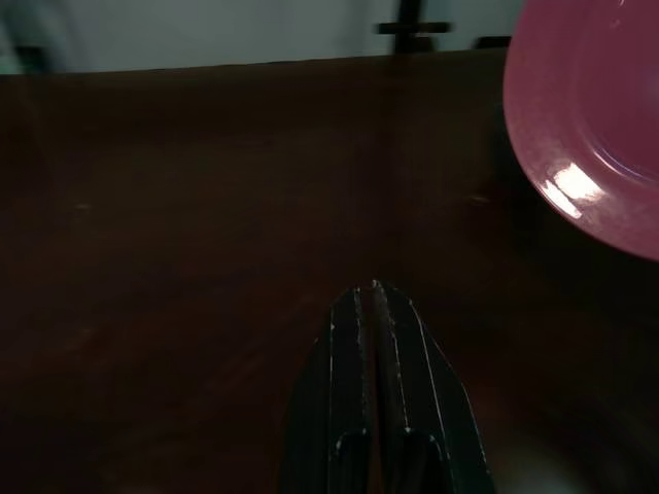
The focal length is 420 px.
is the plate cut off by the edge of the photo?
yes, part of the plate runs out of the frame.

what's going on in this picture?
a dark gripper points out over a dim, dark brown surface, with part of a pink plate at the upper right.

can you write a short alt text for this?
a robot gripper above a dark tabletop with a pink plate partly in view.

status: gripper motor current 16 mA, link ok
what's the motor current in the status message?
16 mA

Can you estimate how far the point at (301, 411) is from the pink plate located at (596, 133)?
25.0 centimetres.

